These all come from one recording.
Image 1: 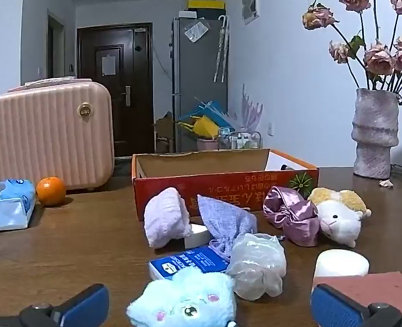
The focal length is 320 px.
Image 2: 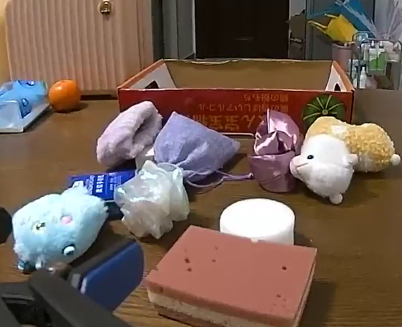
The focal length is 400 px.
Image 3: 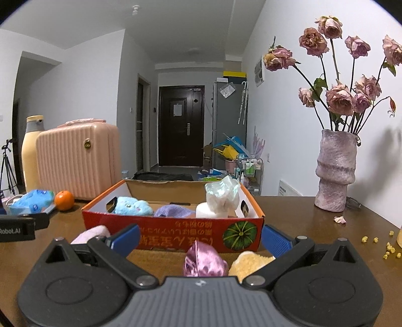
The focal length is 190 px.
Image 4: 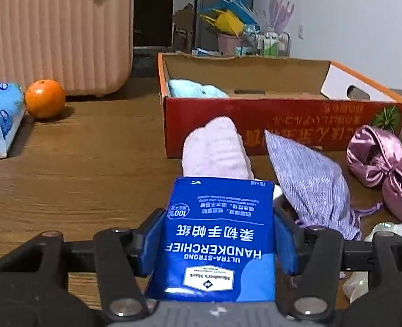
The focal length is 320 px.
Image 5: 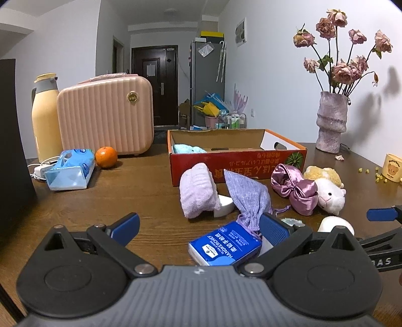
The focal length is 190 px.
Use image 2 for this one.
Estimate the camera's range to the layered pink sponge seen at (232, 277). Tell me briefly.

Maybe 0.254 meters.

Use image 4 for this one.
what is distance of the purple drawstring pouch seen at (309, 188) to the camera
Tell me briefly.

Maybe 0.238 meters.

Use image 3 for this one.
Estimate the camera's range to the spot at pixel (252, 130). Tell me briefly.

Approximately 2.525 meters.

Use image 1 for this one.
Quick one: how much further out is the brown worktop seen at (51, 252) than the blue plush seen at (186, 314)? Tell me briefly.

0.171 meters farther.

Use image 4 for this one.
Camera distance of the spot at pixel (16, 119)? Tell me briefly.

Close to 0.372 meters.

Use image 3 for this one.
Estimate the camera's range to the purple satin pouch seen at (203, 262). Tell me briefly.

Roughly 0.219 meters from the viewpoint.

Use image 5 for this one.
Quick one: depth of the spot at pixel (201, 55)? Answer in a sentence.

That's 2.686 meters.

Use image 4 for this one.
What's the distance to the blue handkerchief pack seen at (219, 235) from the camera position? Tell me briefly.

About 0.133 meters from the camera.

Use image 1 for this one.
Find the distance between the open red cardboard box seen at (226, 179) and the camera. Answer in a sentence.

I'd estimate 0.518 meters.

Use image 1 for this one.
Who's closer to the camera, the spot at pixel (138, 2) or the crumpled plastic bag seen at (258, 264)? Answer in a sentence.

The crumpled plastic bag seen at (258, 264) is nearer.

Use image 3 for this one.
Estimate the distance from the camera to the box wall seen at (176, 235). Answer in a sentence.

The box wall seen at (176, 235) sits about 0.300 meters away.

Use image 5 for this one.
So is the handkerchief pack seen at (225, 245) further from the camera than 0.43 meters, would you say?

No

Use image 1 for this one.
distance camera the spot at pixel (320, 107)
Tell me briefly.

Estimated at 1.494 meters.

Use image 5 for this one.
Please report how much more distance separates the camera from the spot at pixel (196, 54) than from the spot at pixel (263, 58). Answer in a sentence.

The spot at pixel (196, 54) sits 1.154 meters further back.

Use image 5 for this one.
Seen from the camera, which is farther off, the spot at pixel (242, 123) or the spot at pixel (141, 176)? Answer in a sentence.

It would be the spot at pixel (242, 123).

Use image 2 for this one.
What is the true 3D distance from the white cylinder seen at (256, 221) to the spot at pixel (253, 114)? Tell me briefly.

Looks like 0.253 meters.

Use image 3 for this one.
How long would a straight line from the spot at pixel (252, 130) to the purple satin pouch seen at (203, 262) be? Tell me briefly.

About 2.552 meters, straight-line.

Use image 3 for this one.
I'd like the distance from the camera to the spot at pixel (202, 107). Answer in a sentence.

Its depth is about 4.542 meters.

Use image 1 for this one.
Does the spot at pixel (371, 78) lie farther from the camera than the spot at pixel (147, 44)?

No

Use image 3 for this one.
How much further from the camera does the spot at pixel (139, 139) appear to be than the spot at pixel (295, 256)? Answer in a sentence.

My estimate is 3.683 meters.

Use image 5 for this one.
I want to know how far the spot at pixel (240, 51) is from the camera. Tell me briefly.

Depth: 2.043 meters.

